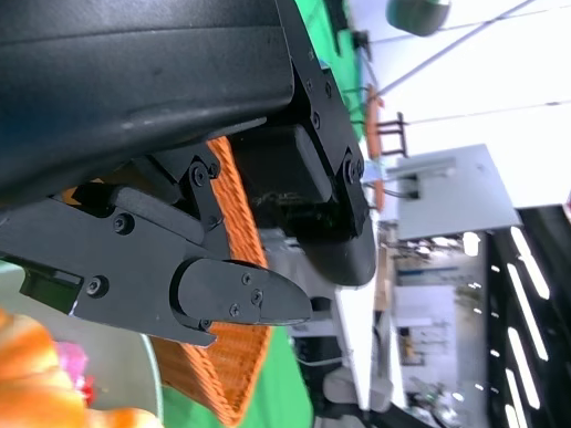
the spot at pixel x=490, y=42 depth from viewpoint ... 1.703 meters
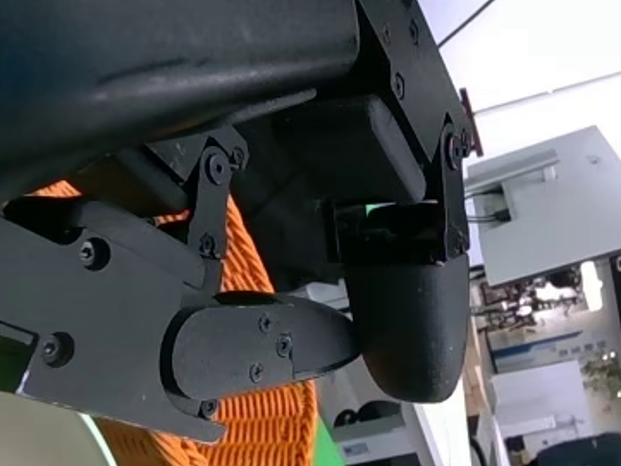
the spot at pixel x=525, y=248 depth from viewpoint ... 1.293 meters
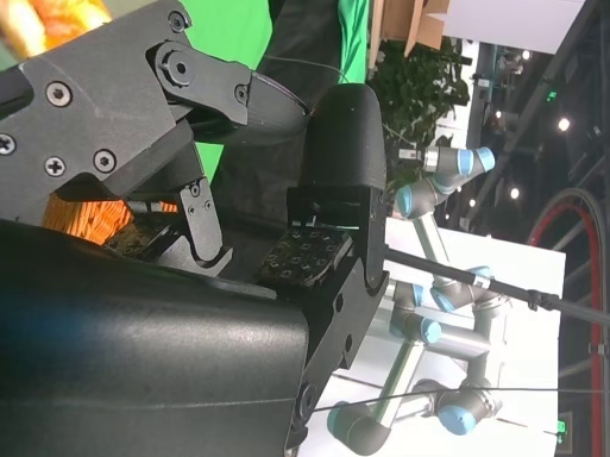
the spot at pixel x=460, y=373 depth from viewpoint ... 1.681 meters
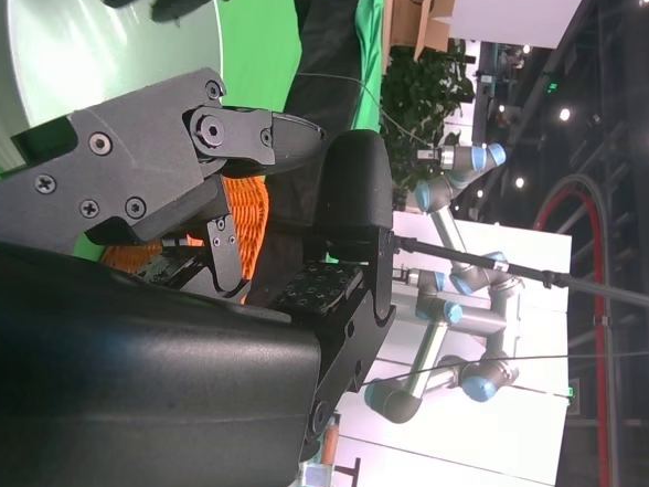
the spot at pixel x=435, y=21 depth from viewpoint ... 2.223 meters
